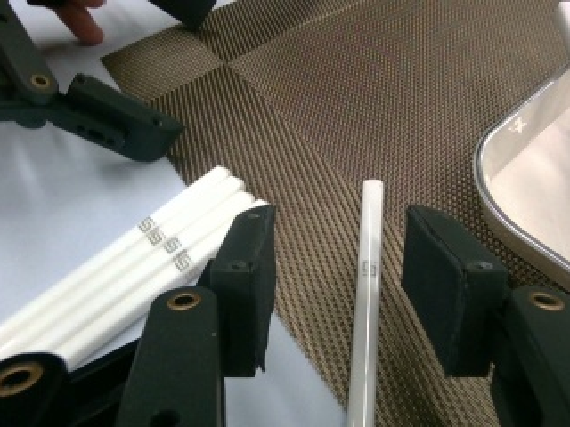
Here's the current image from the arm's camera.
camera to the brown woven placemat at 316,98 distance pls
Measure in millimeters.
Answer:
172 millimeters.
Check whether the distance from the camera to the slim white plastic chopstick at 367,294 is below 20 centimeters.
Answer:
Yes.
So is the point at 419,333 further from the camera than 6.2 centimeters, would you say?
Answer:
Yes.
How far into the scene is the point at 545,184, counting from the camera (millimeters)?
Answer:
129 millimeters.
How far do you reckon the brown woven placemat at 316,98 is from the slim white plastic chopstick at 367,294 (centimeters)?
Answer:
9 centimeters.
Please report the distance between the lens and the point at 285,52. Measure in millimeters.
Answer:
194 millimeters.
